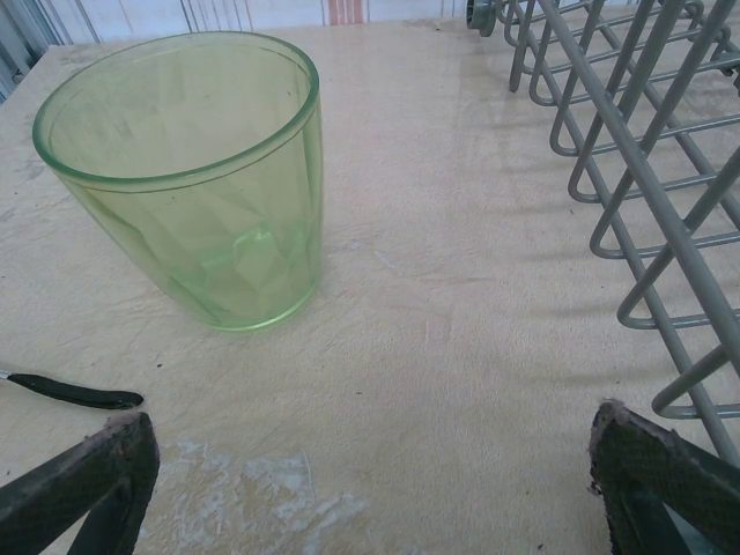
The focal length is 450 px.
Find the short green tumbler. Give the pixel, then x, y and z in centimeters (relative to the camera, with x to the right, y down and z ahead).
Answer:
(190, 179), at (-4.3, -2.3, 11.1)

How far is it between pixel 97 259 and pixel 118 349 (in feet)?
0.19

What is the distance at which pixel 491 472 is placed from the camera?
0.15m

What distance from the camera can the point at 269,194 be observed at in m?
0.13

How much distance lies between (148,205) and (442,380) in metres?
0.12

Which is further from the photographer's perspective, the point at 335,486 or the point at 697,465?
the point at 335,486

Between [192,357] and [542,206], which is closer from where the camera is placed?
[192,357]

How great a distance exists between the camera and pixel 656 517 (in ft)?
0.25

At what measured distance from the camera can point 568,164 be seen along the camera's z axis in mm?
244

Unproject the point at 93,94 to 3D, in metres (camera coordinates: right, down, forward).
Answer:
(-0.091, -0.060, 0.149)

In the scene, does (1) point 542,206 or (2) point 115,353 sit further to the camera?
(1) point 542,206

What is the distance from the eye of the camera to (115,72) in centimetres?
15.3

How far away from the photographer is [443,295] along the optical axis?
195 millimetres

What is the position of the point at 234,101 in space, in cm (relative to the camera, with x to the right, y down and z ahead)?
(-5.2, -6.8, 17.7)

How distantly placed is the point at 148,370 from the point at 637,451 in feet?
0.55

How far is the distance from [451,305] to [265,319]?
7.8 cm

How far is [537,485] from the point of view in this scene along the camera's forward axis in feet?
0.48

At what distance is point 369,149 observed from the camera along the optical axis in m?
0.26
